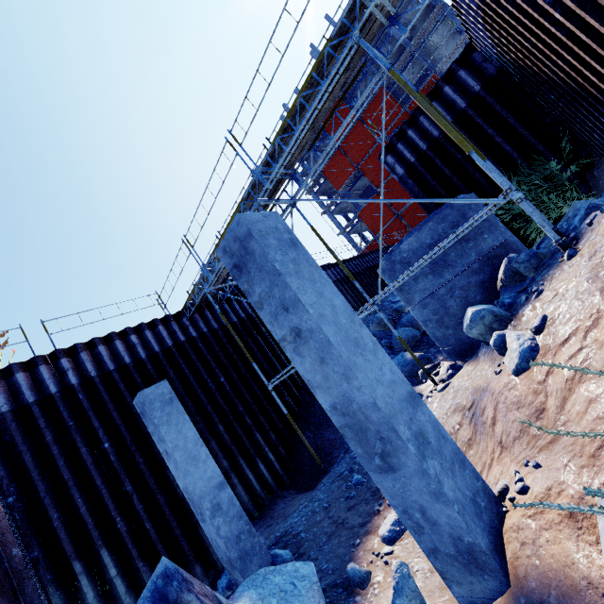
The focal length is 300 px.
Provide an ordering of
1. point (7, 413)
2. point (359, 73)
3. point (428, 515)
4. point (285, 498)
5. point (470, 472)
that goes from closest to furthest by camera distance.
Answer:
point (428, 515), point (470, 472), point (359, 73), point (7, 413), point (285, 498)

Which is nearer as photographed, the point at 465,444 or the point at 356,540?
the point at 465,444

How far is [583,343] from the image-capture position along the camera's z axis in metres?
2.92

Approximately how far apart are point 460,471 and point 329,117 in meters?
8.01

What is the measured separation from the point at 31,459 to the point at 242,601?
7.12 meters

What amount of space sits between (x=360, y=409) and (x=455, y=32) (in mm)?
47068

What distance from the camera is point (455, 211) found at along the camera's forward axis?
25.0 feet

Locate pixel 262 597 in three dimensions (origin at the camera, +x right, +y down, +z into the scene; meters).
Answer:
(-0.47, 3.55, 3.62)

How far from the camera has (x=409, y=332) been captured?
13.9 metres

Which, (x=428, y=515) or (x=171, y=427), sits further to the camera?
(x=171, y=427)

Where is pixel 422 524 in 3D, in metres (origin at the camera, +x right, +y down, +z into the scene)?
(1.07, 1.97, 2.68)

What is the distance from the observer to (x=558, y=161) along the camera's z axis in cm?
834

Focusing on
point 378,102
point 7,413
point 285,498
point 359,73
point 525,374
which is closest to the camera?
point 525,374

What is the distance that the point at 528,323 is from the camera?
4230mm

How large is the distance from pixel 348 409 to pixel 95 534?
8435 mm

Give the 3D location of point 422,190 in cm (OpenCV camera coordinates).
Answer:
(424, -394, 1065)

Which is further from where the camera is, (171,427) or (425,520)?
(171,427)

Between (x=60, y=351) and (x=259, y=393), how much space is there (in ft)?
21.6

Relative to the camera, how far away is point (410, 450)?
8.36 feet

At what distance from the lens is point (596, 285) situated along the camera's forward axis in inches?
124

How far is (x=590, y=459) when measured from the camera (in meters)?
2.28

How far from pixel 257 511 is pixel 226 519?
4.47 m

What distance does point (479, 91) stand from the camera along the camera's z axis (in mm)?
8961
